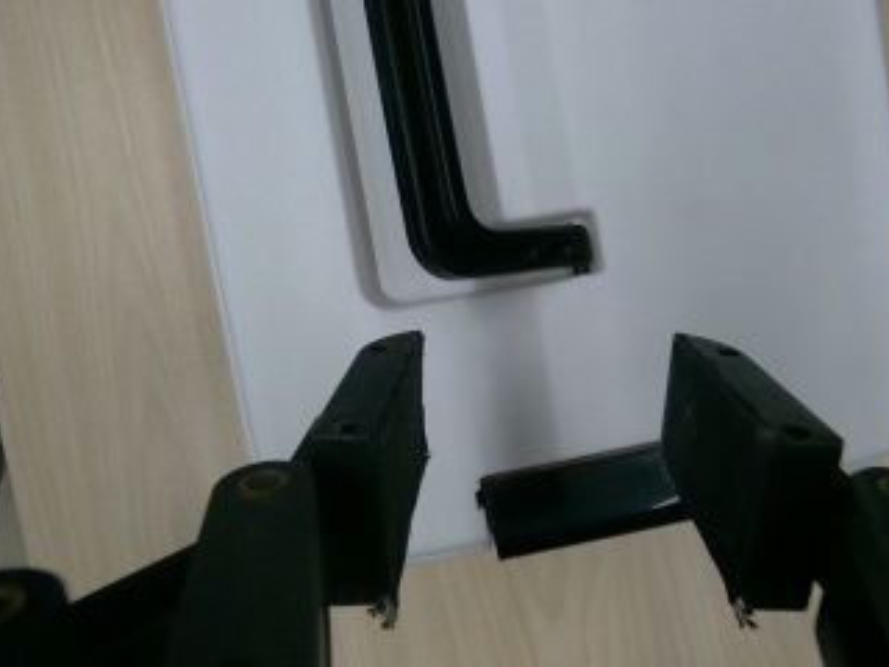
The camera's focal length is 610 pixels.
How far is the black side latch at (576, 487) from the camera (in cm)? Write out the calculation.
True size ≈ 2.0 cm
Edges: (571, 460), (588, 539)
Size in pixels = √((588 - 571)² + (539 - 460)²) = 81 px
Distance from the camera = focal length · true size / size in pixels = 610 · 2.0 / 81 = 15.1 cm
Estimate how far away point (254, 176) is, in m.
0.144
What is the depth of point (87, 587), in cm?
28.2
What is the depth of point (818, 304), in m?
0.154
